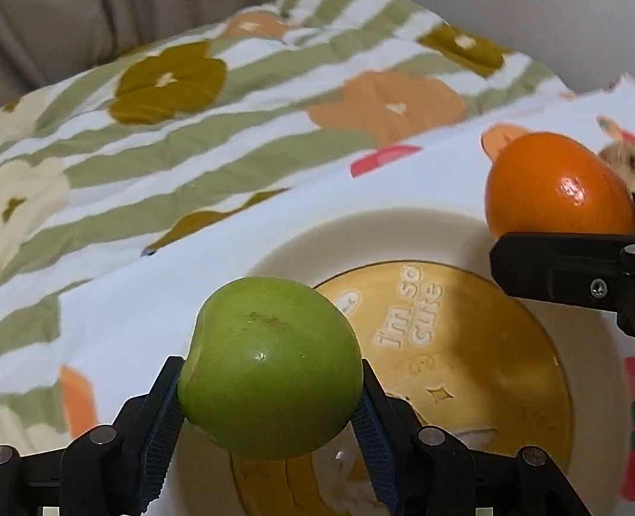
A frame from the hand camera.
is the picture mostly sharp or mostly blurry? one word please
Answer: sharp
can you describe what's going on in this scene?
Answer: a black gripper is holding a round green fruit over a cream plate with a yellow cartoon design in the middle. an orange fruit is off to the right, just above another black gripper part. behind them is fabric with green and white stripes and big flowers.
Guess how far the spot at (343, 435) is from the lens. Roughly is fine.
Answer: 141 millimetres.
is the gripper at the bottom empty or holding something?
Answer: it's holding a green fruit between its two fingers.
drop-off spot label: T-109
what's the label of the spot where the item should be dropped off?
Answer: the drop-off spot is labelled T-109.
